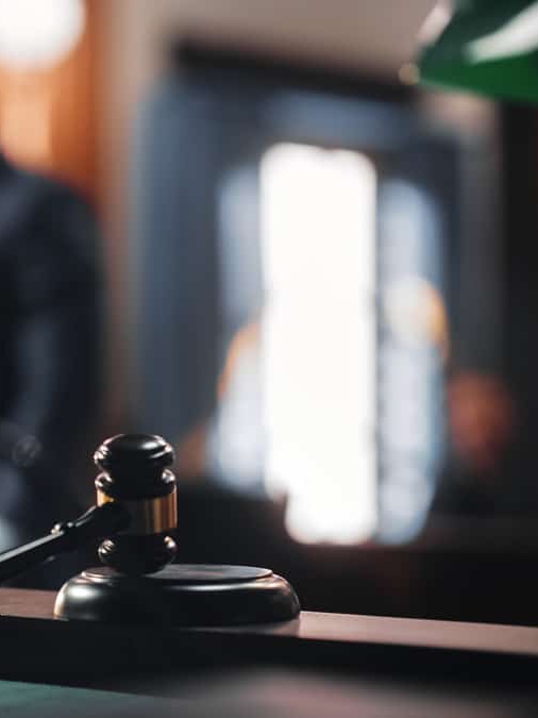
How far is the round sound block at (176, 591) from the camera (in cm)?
97.4
